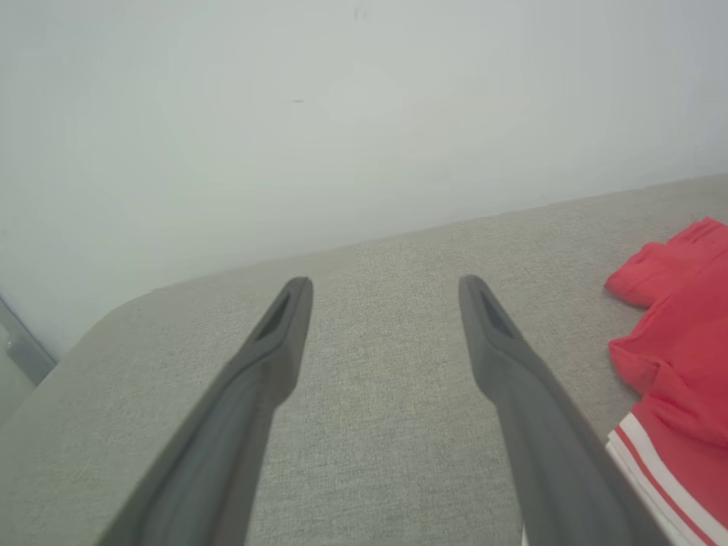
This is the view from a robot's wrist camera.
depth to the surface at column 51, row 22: 477 millimeters
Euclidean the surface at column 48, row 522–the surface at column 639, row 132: 814 millimeters
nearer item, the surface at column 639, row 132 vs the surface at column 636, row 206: the surface at column 636, row 206
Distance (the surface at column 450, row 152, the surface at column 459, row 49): 143 millimeters
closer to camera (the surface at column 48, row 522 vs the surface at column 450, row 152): the surface at column 48, row 522
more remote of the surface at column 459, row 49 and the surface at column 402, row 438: the surface at column 459, row 49
